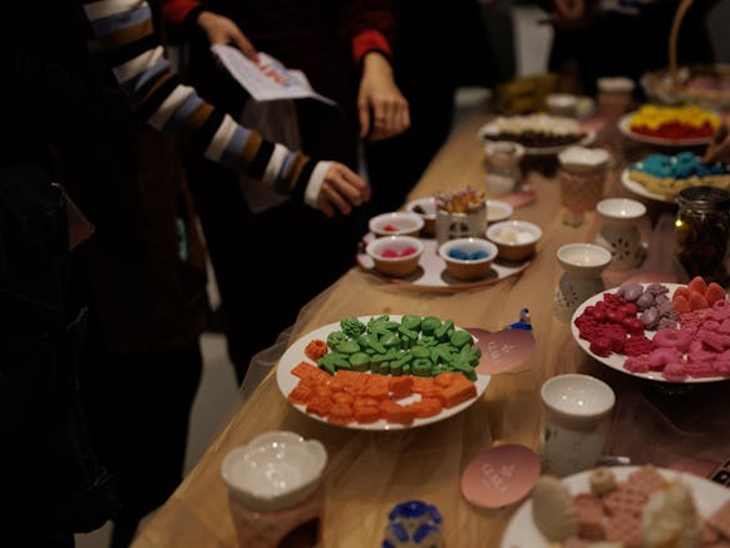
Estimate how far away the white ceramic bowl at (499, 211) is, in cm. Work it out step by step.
Opposite edges: (486, 211), (513, 211)
Physical span ≈ 6.0 cm
Span in pixels = 513 - 486 = 27 px
Focal length ≈ 770 px
Depth = focal length × physical span / span in pixels = 770 × 6.0 / 27 = 171.1 cm
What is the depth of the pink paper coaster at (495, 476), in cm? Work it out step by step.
Opposite edges: (461, 475), (540, 475)
Physical span ≈ 9.4 cm
Span in pixels = 540 - 461 = 79 px
Depth = focal length × physical span / span in pixels = 770 × 9.4 / 79 = 91.6 cm
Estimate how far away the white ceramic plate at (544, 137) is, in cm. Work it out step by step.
Opposite edges: (479, 134), (595, 134)
Physical span ≈ 31.9 cm
Span in pixels = 595 - 479 = 116 px
Depth = focal length × physical span / span in pixels = 770 × 31.9 / 116 = 211.8 cm
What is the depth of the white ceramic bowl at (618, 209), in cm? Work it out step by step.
Opposite edges: (596, 209), (647, 209)
Physical span ≈ 10.0 cm
Span in pixels = 647 - 596 = 51 px
Depth = focal length × physical span / span in pixels = 770 × 10.0 / 51 = 151.0 cm
